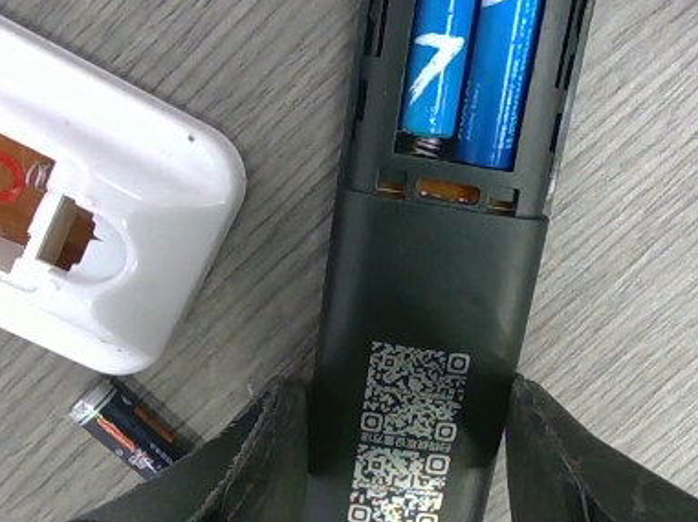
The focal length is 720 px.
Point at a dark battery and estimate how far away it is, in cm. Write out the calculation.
Location: (116, 416)
Edges: (111, 452), (147, 408)
Span in the image = √((147 - 111)² + (452 - 408)²) = 57 px
True span ≈ 1.1 cm
Depth = focal length × true span / span in the image = 720 × 1.1 / 57 = 13.9 cm
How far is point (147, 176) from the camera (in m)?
0.12
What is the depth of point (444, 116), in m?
0.12
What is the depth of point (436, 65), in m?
0.12
